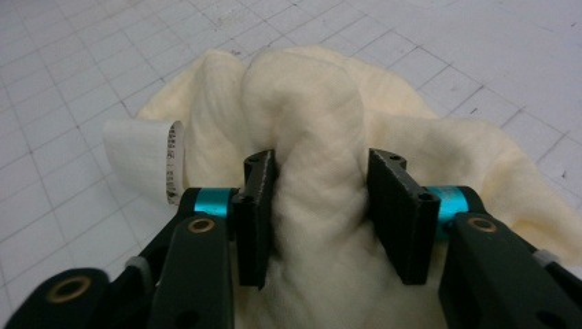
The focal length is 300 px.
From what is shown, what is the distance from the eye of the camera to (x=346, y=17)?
177mm

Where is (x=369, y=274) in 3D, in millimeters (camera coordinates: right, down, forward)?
(23, 33, 87)

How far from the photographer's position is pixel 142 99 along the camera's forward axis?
0.16 m

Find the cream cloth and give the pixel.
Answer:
[309, 117]

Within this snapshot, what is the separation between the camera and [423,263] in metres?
0.07

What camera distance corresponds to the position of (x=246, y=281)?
0.07m

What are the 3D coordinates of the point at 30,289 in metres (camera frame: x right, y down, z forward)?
(-0.097, 0.047, 0.111)

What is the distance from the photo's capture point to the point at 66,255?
4.63 inches

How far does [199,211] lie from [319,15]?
0.15 metres

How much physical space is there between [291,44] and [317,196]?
10.7 centimetres

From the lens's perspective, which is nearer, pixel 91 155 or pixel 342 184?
pixel 342 184

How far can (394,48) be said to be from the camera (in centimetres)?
16.0

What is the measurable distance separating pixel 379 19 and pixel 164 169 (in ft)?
0.48

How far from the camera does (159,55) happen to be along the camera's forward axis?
17.3 cm

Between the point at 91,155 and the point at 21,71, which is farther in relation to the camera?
the point at 21,71

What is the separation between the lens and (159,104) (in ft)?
0.44

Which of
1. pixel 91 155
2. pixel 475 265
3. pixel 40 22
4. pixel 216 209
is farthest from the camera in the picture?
pixel 40 22

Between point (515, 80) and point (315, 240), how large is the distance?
13.1 centimetres

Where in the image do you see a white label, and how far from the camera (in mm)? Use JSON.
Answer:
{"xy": [147, 165], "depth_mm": 109}
